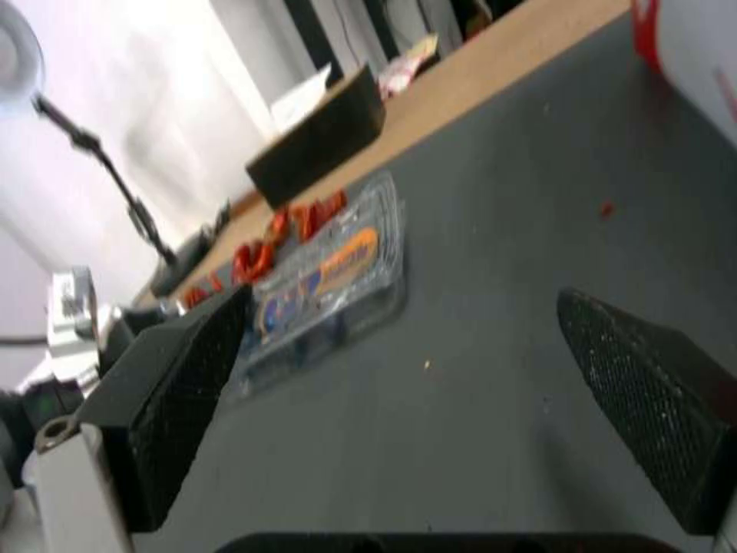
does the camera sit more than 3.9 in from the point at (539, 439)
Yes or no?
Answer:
Yes
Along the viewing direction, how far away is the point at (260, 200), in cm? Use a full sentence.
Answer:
Measured from the camera, the point at (260, 200) is 78.9 cm away.
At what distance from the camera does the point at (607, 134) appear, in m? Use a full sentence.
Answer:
The point at (607, 134) appears at a camera distance of 0.267 m.
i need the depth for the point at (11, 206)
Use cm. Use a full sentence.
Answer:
From where the picture was taken, the point at (11, 206) is about 100.4 cm away.
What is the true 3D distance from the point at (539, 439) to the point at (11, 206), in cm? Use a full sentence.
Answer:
The actual distance between the point at (539, 439) and the point at (11, 206) is close to 135.8 cm.
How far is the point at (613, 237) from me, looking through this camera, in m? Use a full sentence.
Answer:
In this image, the depth of the point at (613, 237) is roughly 0.210 m.
